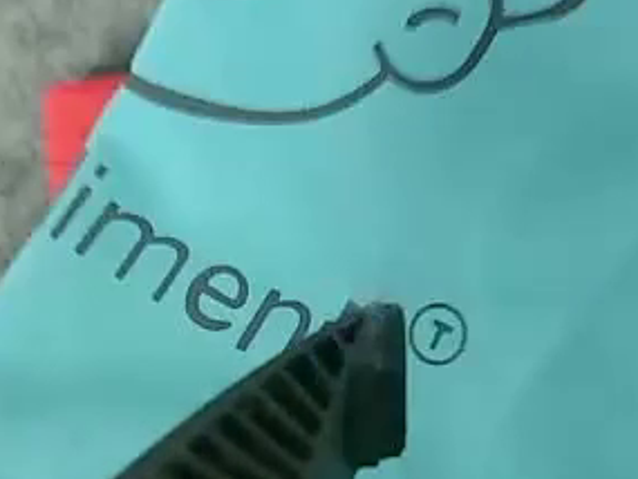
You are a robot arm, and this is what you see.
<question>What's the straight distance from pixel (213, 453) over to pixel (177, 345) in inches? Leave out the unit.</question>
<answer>4</answer>
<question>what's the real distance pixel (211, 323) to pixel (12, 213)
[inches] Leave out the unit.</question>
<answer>4</answer>
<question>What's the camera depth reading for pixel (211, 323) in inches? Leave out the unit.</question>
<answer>8</answer>
